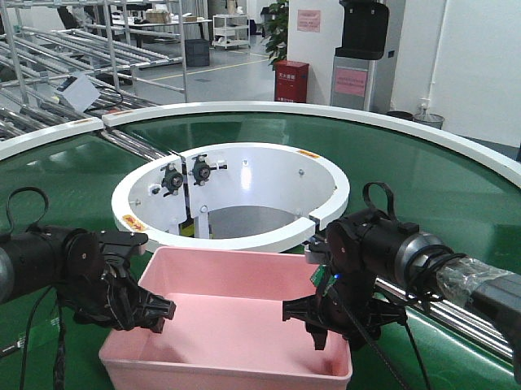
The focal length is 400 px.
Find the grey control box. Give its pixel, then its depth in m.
(79, 88), 1.966 m
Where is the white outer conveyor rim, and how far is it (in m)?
(500, 158), 1.244 m
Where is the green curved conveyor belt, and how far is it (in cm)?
(448, 192), 113.5 cm
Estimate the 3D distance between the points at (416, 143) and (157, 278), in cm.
117.7
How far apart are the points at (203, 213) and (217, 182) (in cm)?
11.8
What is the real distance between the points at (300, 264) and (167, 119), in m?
1.233
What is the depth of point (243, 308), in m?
0.724
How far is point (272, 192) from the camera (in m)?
1.402
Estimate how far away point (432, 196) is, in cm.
113.5
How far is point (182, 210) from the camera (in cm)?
132.2
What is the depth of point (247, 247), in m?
0.835
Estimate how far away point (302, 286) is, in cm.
71.8
